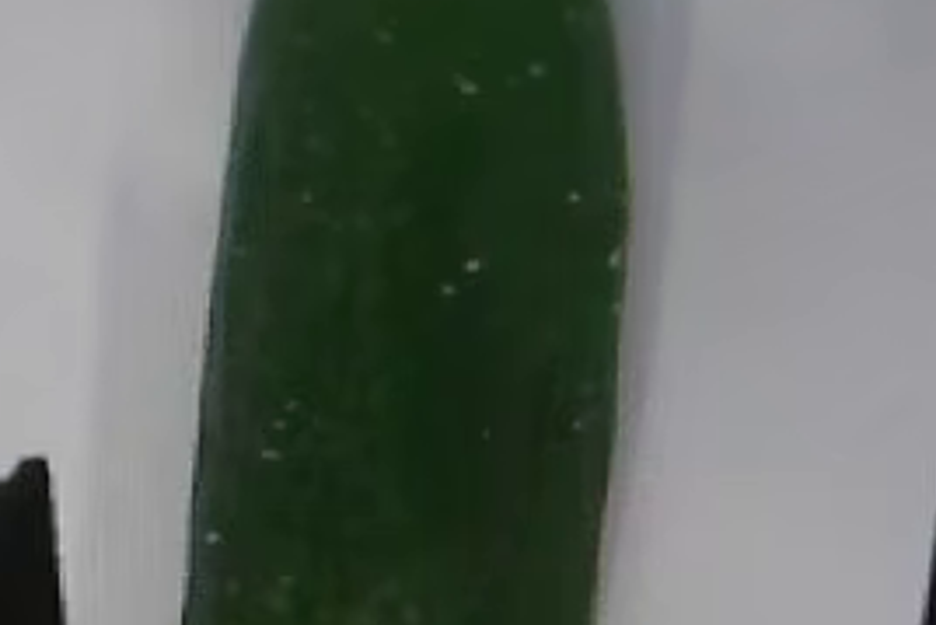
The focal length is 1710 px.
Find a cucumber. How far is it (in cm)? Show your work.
Position in the image: (413, 309)
Opposite edges: (195, 461), (601, 514)
Apparent size = √((601 - 195)² + (514 - 461)²) = 409 px
Physical size ≈ 3.9 cm
Distance from the camera = focal length · physical size / apparent size = 1710 · 3.9 / 409 = 16.3 cm
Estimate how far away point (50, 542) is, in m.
0.119
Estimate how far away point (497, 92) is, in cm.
15.1
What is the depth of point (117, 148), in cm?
19.0
